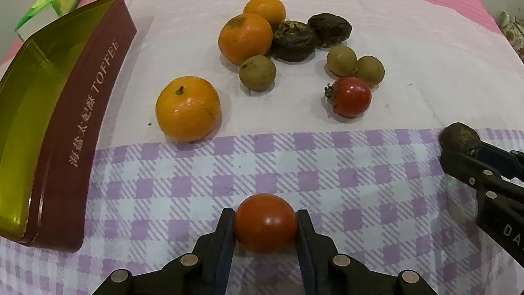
The width of the tomato located at column 265, row 228 is 3.0 cm.
Comparing the tomato located at column 265, row 228 and the tin located at column 83, row 133, the more distant object is the tin.
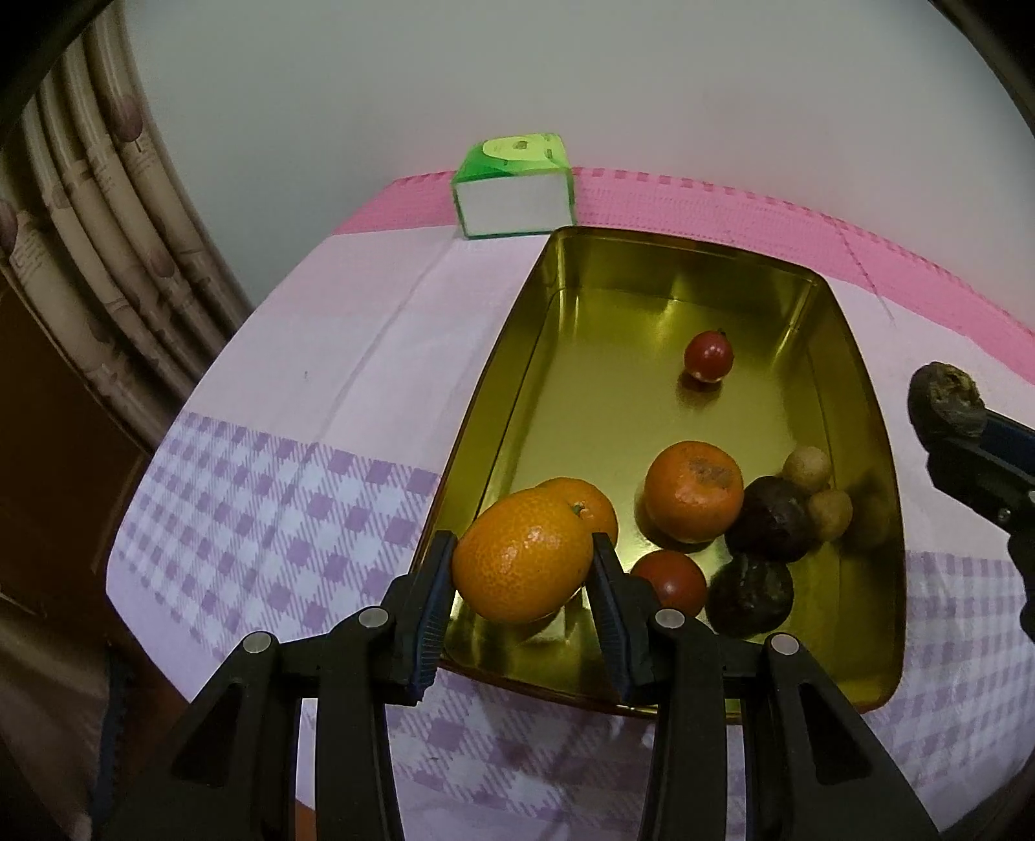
The width of the orange mandarin located at column 521, row 563 is 3.9 cm.
Comparing the gold metal tray located at column 518, row 363 and the orange mandarin located at column 521, row 563, the more distant object is the gold metal tray.
